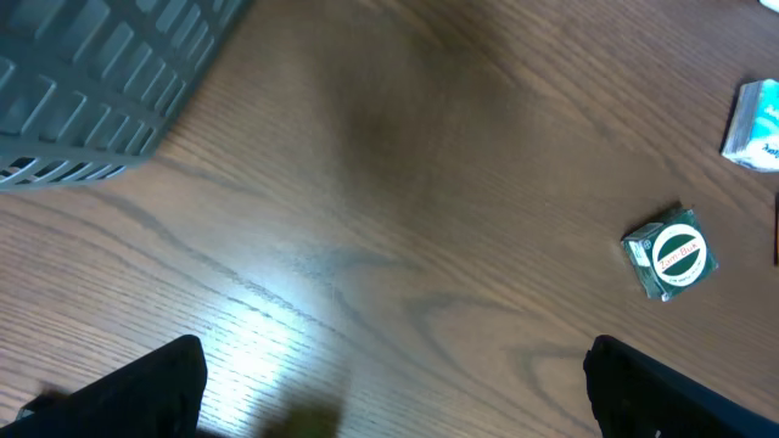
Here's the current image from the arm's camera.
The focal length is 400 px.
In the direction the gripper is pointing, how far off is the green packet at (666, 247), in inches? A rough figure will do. 9 in
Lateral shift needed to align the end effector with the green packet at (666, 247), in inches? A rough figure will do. 10 in to the right
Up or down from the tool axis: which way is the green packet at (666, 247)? down
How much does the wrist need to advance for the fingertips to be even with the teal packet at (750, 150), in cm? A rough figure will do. 28 cm
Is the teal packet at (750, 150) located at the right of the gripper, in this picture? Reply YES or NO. YES
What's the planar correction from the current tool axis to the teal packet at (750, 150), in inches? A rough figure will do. 13 in to the right, then 1 in down
